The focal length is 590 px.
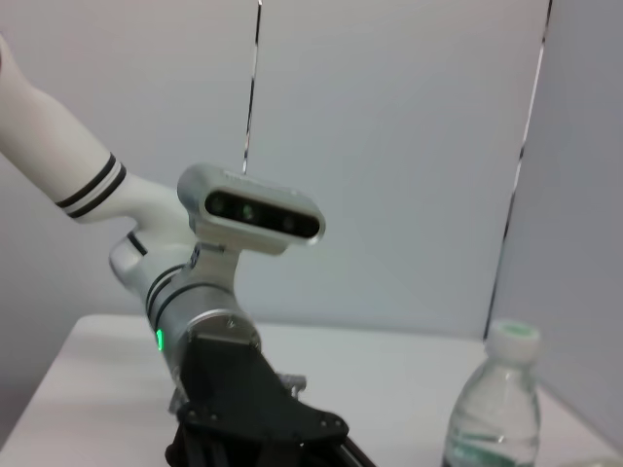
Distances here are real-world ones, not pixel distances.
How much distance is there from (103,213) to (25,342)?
1.431 ft

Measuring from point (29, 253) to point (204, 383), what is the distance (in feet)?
1.90

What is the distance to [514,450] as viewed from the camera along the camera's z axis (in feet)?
1.25

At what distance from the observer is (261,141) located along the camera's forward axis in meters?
0.80

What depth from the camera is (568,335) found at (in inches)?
28.66

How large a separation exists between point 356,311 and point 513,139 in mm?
340

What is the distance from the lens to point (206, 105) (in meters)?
0.78

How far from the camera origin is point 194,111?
30.78 inches

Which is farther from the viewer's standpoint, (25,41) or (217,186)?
(25,41)

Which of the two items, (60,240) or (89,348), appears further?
(60,240)

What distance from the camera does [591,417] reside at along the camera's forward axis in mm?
673

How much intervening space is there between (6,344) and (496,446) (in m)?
0.69

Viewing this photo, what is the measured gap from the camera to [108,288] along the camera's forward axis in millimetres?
815

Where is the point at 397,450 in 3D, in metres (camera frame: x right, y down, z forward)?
(0.076, 0.206, 0.565)

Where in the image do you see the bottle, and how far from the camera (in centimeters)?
[493,410], 38.5 centimeters

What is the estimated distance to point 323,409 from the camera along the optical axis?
0.63 m

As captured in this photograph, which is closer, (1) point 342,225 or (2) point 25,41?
(2) point 25,41

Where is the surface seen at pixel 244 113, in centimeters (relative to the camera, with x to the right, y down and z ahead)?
(-9.8, -16.4, 79.2)
